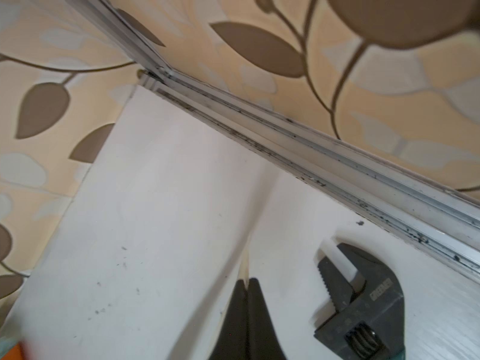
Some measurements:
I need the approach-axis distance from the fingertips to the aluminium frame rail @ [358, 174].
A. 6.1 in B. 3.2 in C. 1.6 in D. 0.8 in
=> A
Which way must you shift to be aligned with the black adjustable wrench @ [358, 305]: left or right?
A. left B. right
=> B
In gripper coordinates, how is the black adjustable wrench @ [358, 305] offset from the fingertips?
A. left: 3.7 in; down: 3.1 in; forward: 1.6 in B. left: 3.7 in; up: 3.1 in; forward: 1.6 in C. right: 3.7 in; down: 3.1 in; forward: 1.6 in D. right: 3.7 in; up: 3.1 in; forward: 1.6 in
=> C
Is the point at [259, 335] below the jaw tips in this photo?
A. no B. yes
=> B
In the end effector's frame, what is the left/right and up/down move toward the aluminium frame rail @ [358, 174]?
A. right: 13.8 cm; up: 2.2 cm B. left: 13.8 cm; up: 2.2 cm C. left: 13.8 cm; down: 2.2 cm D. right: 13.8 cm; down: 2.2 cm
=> D
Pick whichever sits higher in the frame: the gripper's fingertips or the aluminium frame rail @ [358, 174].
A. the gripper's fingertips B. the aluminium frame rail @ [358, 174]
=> B
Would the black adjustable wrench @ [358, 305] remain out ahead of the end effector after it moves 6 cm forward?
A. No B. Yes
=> A
